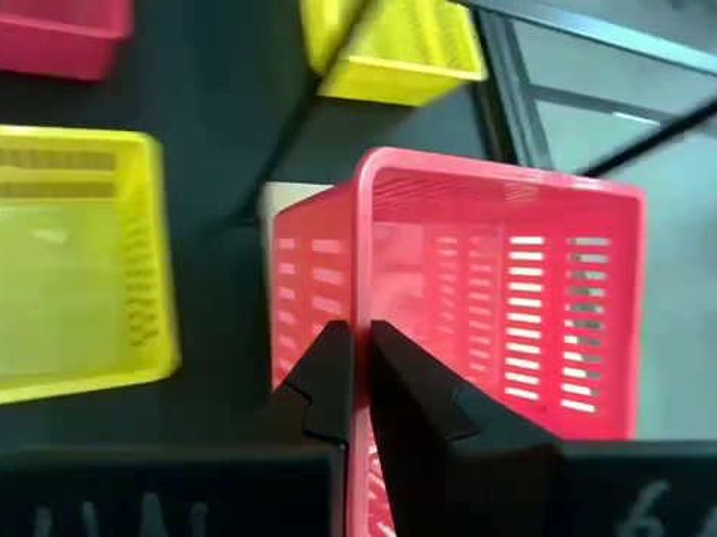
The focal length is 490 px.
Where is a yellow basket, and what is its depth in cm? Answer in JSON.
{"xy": [12, 288], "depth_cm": 23.3}
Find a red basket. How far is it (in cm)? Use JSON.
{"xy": [51, 38], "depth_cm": 22.9}
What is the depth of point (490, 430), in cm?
6.0
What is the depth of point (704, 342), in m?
1.690
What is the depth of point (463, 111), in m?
0.389
